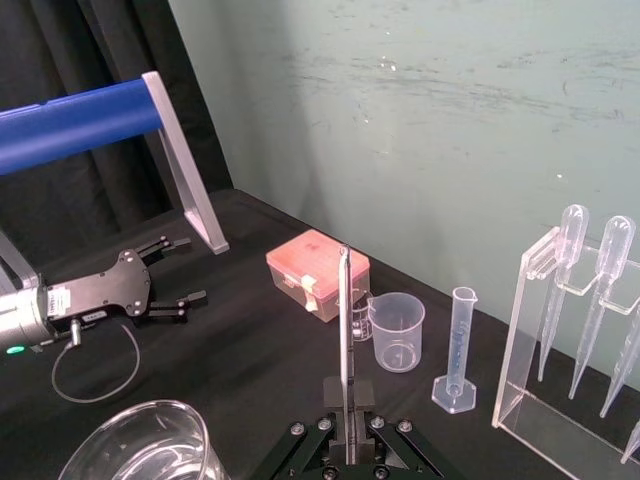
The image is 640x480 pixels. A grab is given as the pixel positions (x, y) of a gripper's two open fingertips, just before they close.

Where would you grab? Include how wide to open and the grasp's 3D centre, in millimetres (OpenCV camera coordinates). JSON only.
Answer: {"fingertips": [[355, 328], [438, 329]], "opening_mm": 85, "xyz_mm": [75, 86, 410]}

